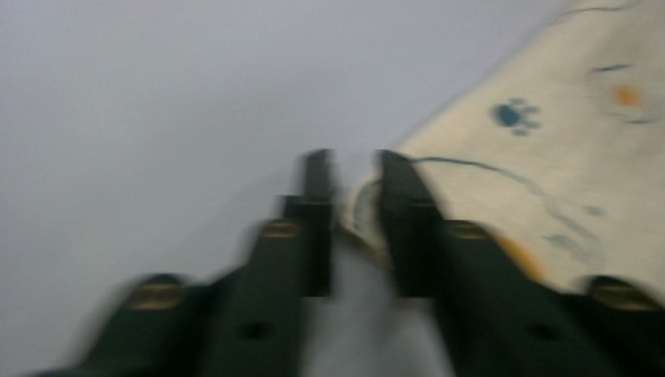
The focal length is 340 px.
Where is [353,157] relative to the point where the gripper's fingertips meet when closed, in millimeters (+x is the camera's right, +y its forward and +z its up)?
(-2, 13, 13)

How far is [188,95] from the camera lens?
5.09 inches

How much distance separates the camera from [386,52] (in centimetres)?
15.4

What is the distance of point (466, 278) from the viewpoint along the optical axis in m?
0.061

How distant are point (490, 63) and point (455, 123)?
5.5cm

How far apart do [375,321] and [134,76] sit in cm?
12.5

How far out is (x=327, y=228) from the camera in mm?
80

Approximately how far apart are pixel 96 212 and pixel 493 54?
17.5cm

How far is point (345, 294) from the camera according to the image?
10.1 cm

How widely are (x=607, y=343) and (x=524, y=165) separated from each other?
7.4 centimetres

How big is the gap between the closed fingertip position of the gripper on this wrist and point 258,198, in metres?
0.035

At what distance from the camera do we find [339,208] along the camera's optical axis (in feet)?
0.324

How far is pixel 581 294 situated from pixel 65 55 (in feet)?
0.590

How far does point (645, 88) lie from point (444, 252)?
0.159m

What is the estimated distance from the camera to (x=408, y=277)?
0.256 ft

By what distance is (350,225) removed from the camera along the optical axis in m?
0.096

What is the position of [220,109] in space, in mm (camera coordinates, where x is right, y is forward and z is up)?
(-42, 128, 30)

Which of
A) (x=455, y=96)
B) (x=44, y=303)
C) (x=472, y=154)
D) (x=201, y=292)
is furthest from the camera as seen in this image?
(x=455, y=96)

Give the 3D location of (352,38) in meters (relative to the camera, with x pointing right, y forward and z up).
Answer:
(0.009, 0.156, 0.069)

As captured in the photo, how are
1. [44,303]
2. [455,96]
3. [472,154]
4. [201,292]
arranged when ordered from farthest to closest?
[455,96]
[472,154]
[44,303]
[201,292]

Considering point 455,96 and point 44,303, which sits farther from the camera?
point 455,96

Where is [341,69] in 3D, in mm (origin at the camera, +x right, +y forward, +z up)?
(4, 145, 51)

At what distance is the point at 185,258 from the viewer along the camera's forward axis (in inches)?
3.95

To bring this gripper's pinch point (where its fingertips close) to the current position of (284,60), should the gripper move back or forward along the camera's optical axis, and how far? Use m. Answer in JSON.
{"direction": "forward", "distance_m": 0.032}

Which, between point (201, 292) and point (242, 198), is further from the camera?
point (242, 198)

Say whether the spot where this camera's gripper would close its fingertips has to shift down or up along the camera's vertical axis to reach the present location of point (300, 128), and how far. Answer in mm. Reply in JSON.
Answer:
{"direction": "up", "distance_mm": 25}
